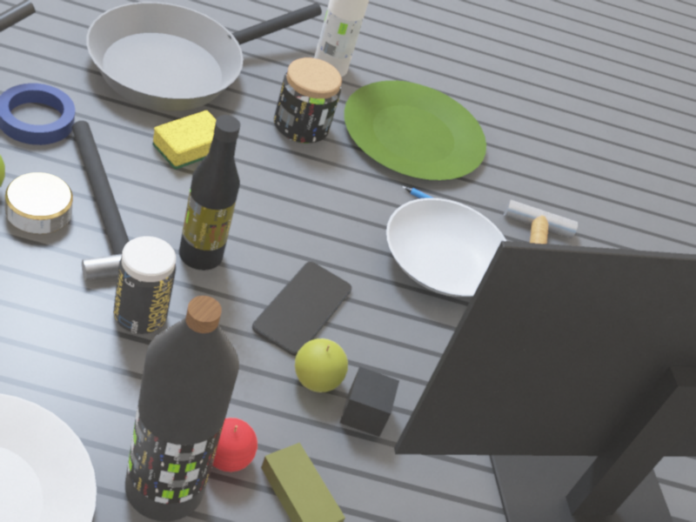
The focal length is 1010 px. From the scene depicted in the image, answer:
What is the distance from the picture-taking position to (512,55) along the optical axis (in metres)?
1.874

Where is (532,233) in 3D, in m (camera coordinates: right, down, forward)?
(0.278, -0.041, 1.525)

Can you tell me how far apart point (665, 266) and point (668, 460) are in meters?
0.498

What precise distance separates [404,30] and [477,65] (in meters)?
0.147

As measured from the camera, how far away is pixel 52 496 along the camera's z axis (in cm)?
106.7

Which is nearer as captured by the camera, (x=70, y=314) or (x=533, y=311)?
(x=533, y=311)

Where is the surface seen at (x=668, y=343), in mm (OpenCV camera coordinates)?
(319, 82, 1003)

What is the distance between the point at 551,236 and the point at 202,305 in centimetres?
79.9

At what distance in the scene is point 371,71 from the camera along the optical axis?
1.730m

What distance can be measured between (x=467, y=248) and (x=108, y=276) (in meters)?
0.522

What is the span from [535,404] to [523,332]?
0.135 metres

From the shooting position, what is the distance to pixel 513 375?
1.008 meters

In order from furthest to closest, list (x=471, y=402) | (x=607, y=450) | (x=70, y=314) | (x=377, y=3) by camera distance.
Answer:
1. (x=377, y=3)
2. (x=70, y=314)
3. (x=607, y=450)
4. (x=471, y=402)

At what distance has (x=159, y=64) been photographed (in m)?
1.596

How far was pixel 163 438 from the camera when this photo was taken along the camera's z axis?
973mm

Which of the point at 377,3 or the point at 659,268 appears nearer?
the point at 659,268

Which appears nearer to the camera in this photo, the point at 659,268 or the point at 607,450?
the point at 659,268

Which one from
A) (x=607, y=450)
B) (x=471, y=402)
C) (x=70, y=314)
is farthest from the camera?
(x=70, y=314)

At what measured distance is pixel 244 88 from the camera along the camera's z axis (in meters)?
1.616

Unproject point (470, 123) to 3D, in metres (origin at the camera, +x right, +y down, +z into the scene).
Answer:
(0.203, -0.229, 1.678)

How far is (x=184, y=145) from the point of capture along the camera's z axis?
1441 mm

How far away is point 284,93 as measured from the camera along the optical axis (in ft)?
4.960

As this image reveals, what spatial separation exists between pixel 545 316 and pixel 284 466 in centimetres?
37.0
